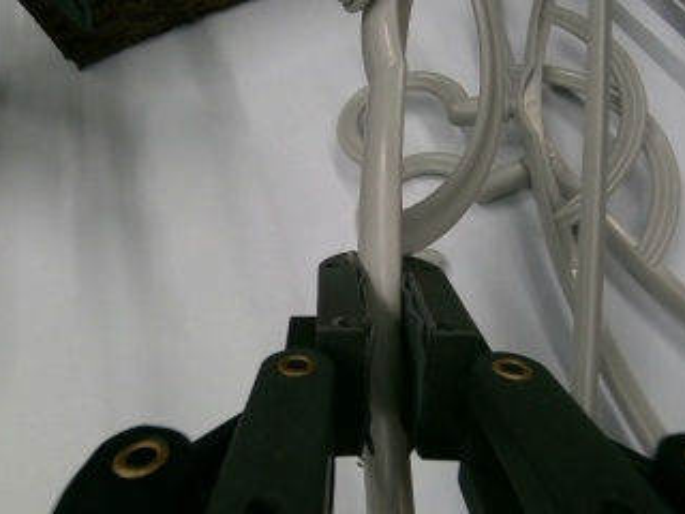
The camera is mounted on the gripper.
distance camera pixel (594,215)
a) 183 millimeters
b) 342 millimeters
c) 639 millimeters
d) 1195 millimeters
a) 183 millimeters
Estimate, in the real 3D scene, the distance from pixel (521,399) to pixel (56,213).
a) 142 millimeters
b) 554 millimeters
c) 280 millimeters
c) 280 millimeters
Check whether the distance from the camera to pixel (56,213) is below 100 millimeters.
a) No
b) Yes
a) No
Please report the distance between the lens and pixel (80,264).
a) 243 millimeters
b) 420 millimeters
a) 243 millimeters
